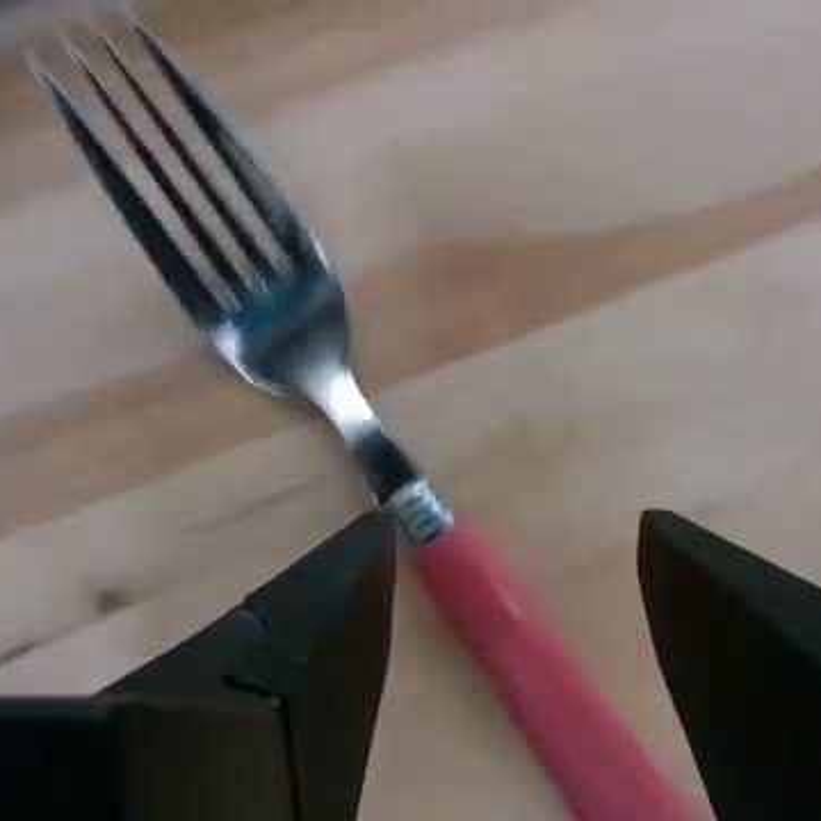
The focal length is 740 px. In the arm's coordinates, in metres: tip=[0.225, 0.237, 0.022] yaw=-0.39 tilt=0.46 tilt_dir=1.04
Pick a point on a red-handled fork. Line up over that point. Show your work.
Red-handled fork: pixel (500, 628)
Spot straight below the gripper: (500, 533)
Gap right in the picture: about -0.001 m
Gap up in the picture: about -0.017 m
Picture right, in the arm's axes = (cos(yaw), sin(yaw)) = (cos(-0.39), sin(-0.39)) = (0.925, -0.380)
Picture up, in the arm's axes = (-sin(yaw), cos(yaw)) = (0.380, 0.925)
Move = gap right * picture right + gap up * picture up = -0.001 * (0.925, -0.380) + (-0.017) * (0.380, 0.925) = (-0.007, -0.015) m
Goal = tip + move = (0.225, 0.237) + (-0.007, -0.015) = (0.218, 0.222) m
Length of the move = sqrt((-0.007)^2 + (-0.015)^2) = 0.017 m
Lined up before moving (within 0.02 m)? 0.017 < 0.02, so yes
